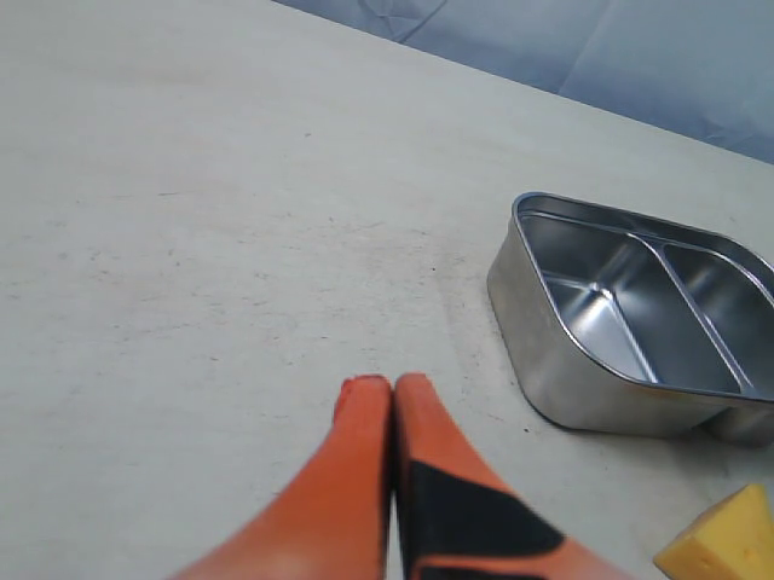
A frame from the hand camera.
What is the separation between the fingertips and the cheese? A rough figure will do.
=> Around 234 millimetres
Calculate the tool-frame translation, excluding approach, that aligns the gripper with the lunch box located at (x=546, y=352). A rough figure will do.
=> 80 millimetres right, 77 millimetres down
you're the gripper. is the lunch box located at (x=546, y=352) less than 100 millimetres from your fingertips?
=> Nope
